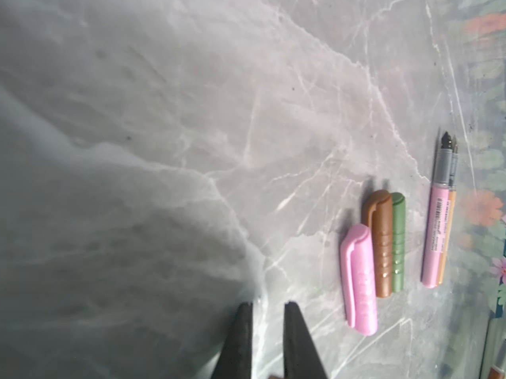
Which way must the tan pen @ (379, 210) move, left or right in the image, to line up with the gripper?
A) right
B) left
B

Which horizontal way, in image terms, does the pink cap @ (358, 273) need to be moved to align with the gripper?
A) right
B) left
B

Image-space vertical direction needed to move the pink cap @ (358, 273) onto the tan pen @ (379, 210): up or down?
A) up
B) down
A

